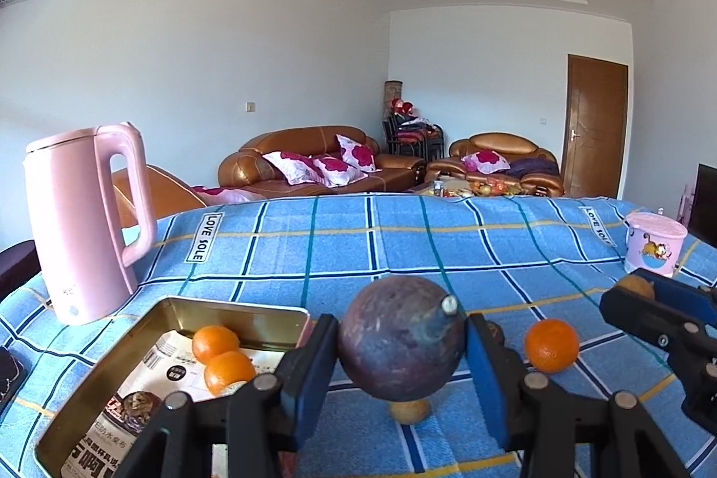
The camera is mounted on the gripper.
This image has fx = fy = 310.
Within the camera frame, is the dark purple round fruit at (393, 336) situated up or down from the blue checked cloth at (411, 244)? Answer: down
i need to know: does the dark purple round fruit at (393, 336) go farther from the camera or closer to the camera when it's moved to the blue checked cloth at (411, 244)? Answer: farther
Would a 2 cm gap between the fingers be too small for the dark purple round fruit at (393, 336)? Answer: yes
